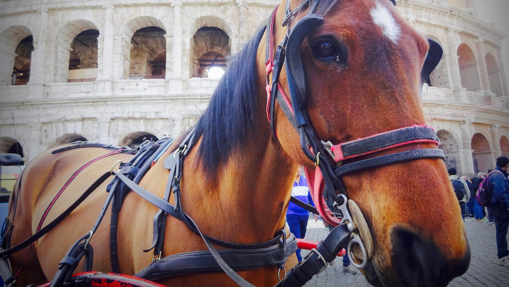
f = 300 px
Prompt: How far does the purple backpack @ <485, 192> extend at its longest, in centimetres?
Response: 43.8

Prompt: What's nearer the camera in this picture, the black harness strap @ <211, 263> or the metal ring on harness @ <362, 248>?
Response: metal ring on harness

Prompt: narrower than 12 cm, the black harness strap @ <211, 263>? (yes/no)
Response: Yes.

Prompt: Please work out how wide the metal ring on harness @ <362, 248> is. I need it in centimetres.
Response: 4.1

